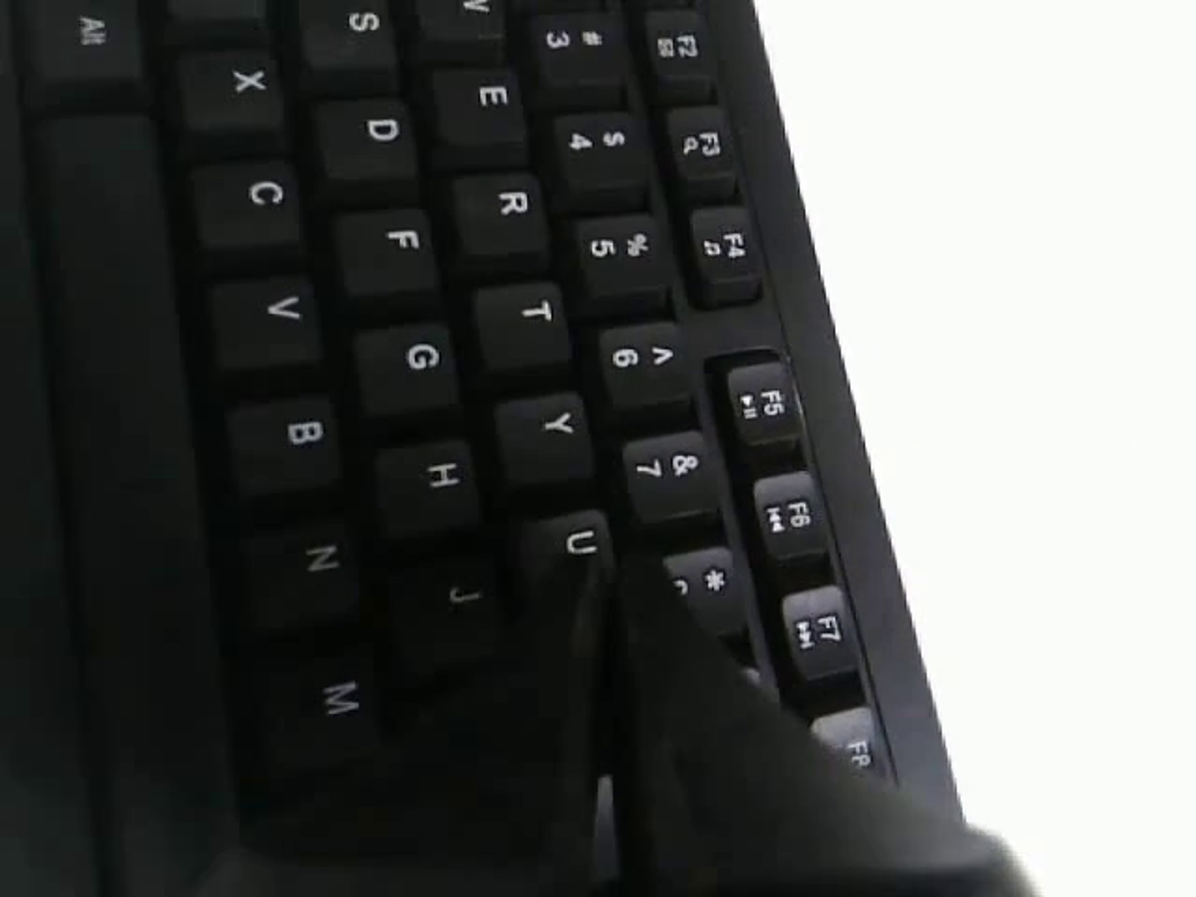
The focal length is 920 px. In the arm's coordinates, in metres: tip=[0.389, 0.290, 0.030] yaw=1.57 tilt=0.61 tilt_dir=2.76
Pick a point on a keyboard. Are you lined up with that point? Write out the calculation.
Keyboard: pixel (408, 303)
Spot straight below the gripper: (571, 661)
Gap right in the image ≈ -0.027 m
Gap up in the image ≈ 0.054 m
Image right, in the arm's axes = (cos(yaw), sin(yaw)) = (cos(1.57), sin(1.57)) = (0.001, 1.000)
Image up, in the arm's axes = (-sin(yaw), cos(yaw)) = (-1.000, 0.001)
Move = gap right × image right + gap up × image up = -0.027 × (0.001, 1.000) + 0.054 × (-1.000, 0.001) = (-0.054, -0.027) m
Target = tip + move = (0.389, 0.290) + (-0.054, -0.027) = (0.335, 0.263) m
Distance to move = √((-0.054)² + (-0.027)²) = 0.060 m
Lined up (within 0.02 m)? 0.060 ≥ 0.02, so no
